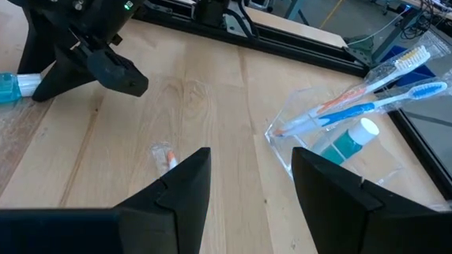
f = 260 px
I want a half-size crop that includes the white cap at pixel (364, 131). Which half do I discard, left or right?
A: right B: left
B

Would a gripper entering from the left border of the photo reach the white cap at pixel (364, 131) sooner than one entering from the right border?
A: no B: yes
A

